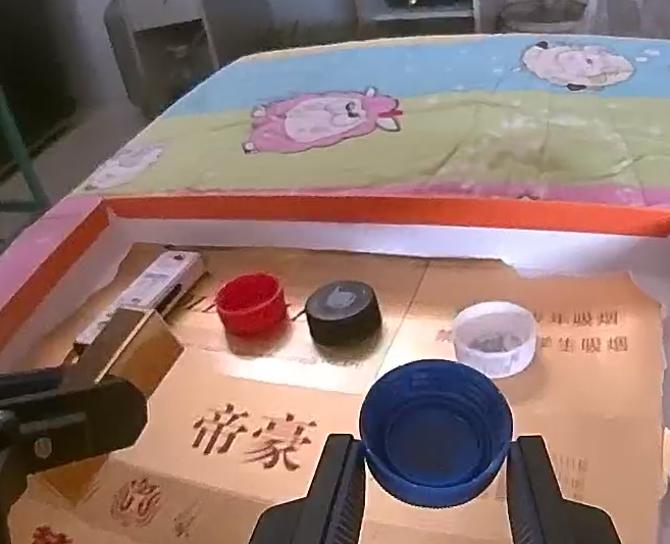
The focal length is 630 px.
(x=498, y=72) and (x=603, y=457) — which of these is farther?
(x=498, y=72)

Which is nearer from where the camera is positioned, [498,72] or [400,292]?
[400,292]

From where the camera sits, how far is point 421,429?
12.7 centimetres

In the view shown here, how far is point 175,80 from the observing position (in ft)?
6.861

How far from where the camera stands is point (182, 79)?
207.6 cm

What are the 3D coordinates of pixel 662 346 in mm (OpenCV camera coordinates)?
(117, 27, 203)

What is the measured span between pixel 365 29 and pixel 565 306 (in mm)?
1615

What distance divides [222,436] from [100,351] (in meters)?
0.065

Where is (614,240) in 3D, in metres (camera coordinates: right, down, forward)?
(0.113, -0.013, 0.238)

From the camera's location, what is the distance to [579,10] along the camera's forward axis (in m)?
1.669

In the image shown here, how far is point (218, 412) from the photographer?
0.764 feet

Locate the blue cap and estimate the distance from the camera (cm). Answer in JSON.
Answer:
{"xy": [436, 433], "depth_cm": 12.6}

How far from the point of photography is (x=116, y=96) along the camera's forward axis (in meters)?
2.745

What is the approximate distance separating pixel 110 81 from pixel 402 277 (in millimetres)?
2782

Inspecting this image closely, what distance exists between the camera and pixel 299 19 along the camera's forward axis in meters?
1.969

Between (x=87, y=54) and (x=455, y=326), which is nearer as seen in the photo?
(x=455, y=326)

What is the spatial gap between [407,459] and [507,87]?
364 mm

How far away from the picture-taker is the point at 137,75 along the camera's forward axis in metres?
2.167
